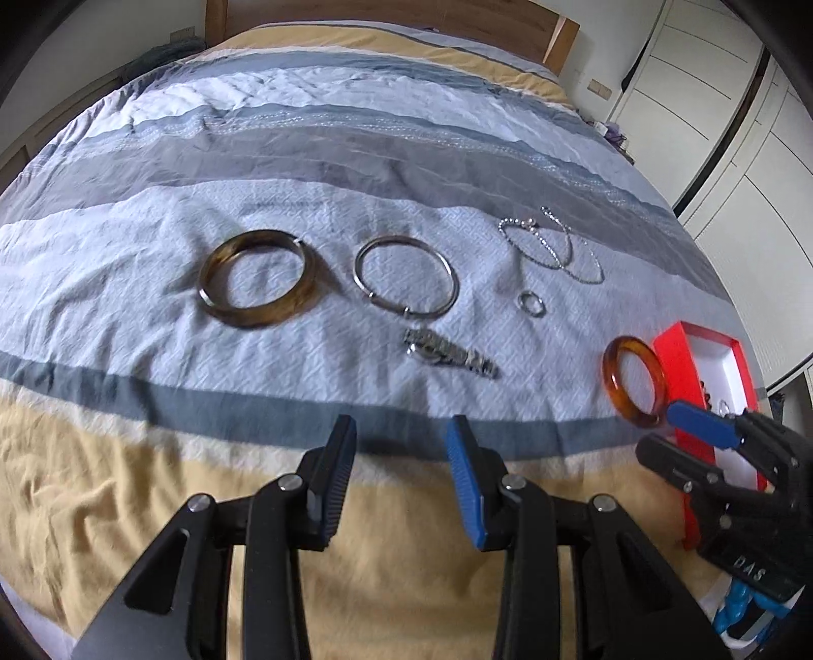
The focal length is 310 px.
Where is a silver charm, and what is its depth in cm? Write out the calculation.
Pixel: (427, 347)
Opposite edges: (403, 335), (495, 377)
Size in pixels = sqrt((495 - 403)^2 + (377 - 335)^2) = 101 px
Actual size: about 5.9 cm
Distance from the camera = focal length * actual size / size in pixels = 310 * 5.9 / 101 = 18.1 cm
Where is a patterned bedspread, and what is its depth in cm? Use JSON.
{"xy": [337, 136], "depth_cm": 28.7}
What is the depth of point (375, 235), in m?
0.214
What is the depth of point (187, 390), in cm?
13.0
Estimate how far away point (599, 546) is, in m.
0.050
